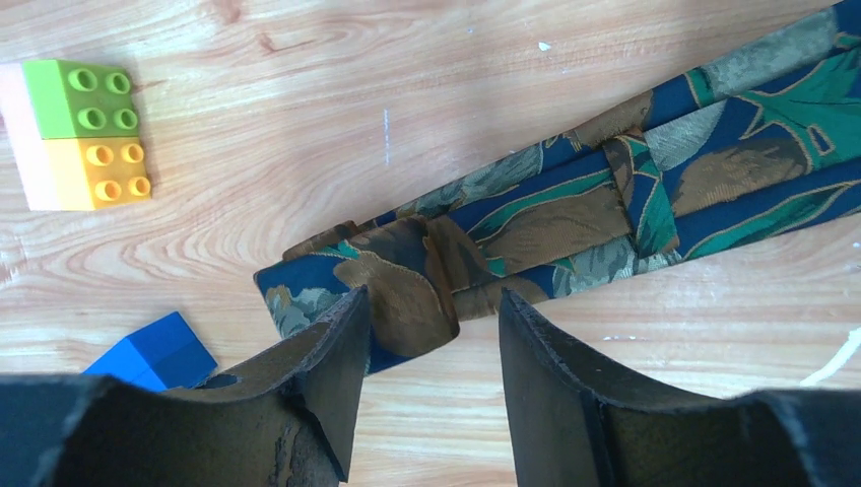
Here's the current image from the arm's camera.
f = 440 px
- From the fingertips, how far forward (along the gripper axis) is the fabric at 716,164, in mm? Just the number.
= 33
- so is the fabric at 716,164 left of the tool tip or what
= no
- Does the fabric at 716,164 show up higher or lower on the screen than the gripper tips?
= higher
